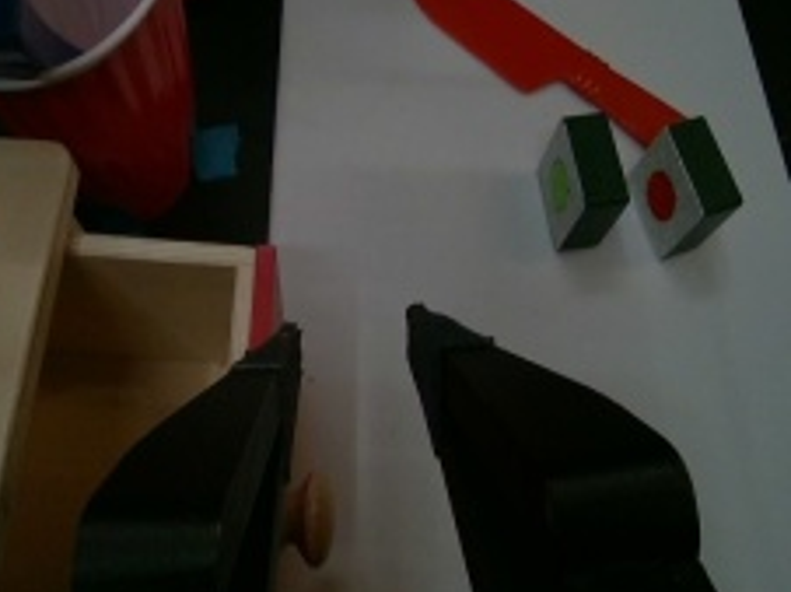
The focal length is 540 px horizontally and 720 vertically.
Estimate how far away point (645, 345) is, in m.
0.23
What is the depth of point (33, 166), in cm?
14.8
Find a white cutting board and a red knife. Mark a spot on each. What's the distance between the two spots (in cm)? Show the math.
White cutting board: at (407, 169), depth ≈ 25.6 cm
Red knife: at (530, 54), depth ≈ 27.7 cm
Difference in the image plane ≈ 8.1 cm
Depth difference = 27.7 - 25.6 = 2.1 cm
Total distance = √(difference in the image plane² + depth difference²) = √(8.1² + 2.1²) = 8.4 cm
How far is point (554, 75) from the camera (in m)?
0.27
